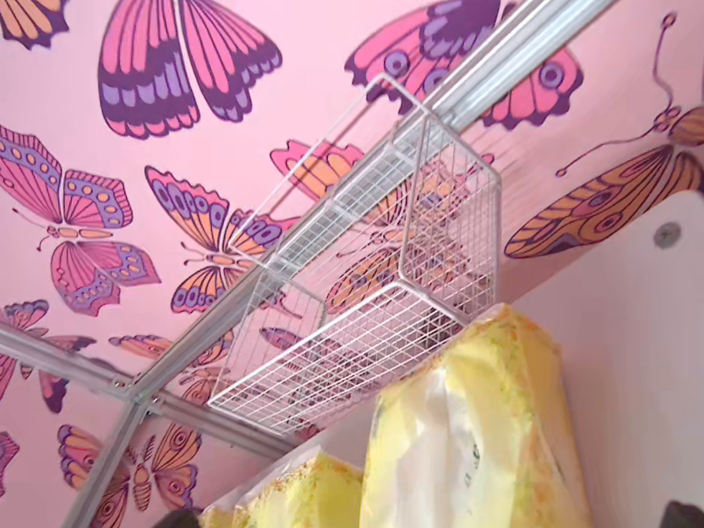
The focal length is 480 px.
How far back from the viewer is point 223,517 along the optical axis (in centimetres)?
36.9

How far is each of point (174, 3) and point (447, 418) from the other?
0.368 metres

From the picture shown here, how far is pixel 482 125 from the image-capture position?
0.403 m

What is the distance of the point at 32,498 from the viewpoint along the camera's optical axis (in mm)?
812

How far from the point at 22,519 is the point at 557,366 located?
874mm

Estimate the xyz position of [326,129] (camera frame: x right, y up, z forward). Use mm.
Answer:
(-20, 114, 449)

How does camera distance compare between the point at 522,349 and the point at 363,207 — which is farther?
the point at 363,207

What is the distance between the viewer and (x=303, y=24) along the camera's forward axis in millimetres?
383

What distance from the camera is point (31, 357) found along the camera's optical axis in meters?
0.869

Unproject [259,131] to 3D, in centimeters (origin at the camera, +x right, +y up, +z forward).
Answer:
(-8.2, 11.5, 47.1)

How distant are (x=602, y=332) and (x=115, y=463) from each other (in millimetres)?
864

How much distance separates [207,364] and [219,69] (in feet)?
1.708

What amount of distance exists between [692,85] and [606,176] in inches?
3.81

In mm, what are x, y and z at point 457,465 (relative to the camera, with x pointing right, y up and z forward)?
(40, -69, 175)

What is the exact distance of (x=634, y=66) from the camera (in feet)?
1.090

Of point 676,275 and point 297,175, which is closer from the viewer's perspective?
point 676,275

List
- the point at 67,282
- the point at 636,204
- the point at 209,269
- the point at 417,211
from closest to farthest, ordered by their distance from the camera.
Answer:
the point at 636,204
the point at 417,211
the point at 209,269
the point at 67,282

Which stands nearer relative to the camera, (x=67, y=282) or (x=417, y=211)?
(x=417, y=211)

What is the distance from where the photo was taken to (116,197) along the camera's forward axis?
0.588m

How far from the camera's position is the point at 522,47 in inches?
12.18

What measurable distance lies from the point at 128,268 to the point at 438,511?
60.6 cm

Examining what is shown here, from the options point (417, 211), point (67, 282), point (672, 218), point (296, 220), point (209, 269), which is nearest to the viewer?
point (672, 218)

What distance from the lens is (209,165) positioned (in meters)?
0.517
